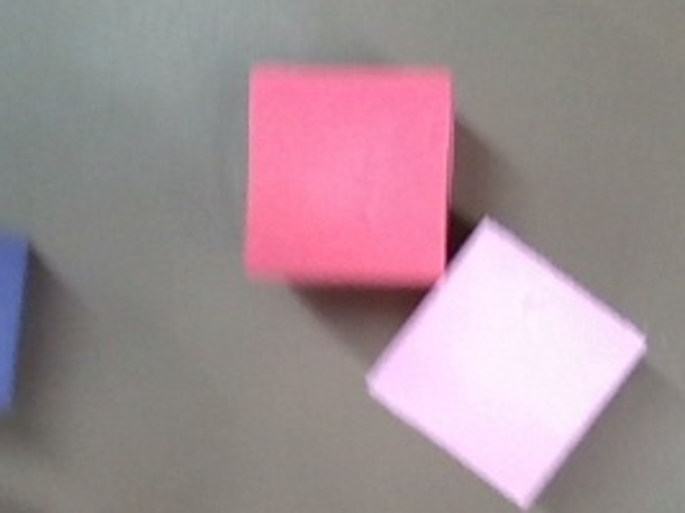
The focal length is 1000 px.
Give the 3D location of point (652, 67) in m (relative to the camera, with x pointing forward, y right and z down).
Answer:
(0.348, 0.110, -0.067)

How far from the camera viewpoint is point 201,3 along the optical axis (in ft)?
1.215

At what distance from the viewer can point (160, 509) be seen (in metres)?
0.364

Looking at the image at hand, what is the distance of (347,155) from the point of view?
11.84 inches

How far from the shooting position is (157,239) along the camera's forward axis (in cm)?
36.9

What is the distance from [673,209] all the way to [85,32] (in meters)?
0.219

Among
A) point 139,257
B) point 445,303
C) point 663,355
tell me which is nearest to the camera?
point 445,303

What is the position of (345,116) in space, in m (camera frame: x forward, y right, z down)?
(0.302, 0.001, -0.041)

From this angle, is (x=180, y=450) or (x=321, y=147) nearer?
(x=321, y=147)

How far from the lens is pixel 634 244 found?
346mm

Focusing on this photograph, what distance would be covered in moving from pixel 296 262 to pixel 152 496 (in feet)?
0.390

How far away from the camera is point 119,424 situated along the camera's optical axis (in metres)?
0.368

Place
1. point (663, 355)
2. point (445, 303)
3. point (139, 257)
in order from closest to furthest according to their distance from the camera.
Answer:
point (445, 303) < point (663, 355) < point (139, 257)

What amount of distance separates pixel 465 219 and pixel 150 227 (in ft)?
0.370

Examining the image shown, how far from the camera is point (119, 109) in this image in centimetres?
37.3

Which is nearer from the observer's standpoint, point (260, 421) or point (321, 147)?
point (321, 147)

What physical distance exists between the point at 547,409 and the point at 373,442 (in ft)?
0.277

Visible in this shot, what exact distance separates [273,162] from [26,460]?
15.4 centimetres

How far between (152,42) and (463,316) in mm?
159

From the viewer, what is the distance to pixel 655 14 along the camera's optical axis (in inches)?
13.74

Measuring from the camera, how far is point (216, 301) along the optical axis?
0.365 m

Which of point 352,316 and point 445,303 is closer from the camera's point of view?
point 445,303

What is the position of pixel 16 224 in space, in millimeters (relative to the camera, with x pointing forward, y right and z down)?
(376, -115, -11)
